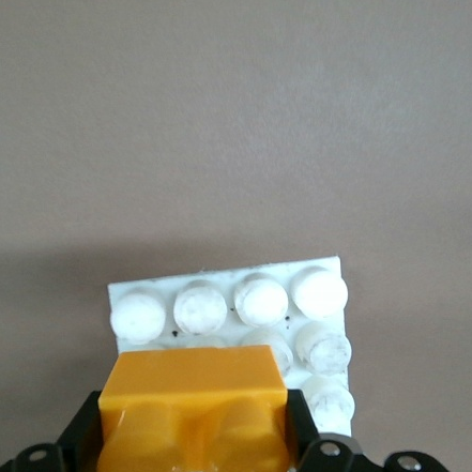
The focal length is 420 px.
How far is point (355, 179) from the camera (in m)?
0.229
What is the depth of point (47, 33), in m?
0.206
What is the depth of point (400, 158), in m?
0.229
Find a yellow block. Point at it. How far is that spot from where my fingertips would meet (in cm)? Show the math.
Where the fingertips would meet: pixel (197, 407), depth ≈ 16.4 cm
Yellow block: pixel (195, 409), depth ≈ 13.6 cm
Forward = object depth - fingertip depth = 13.6 - 16.4 = -2.8 cm
Right of the fingertips ≈ 0.1 cm
Down from the fingertips ≈ -1.0 cm
Distance = √(forward² + right² + down²) = √((-2.8)² + 0.1² + (-1.0)²) = 3.0 cm
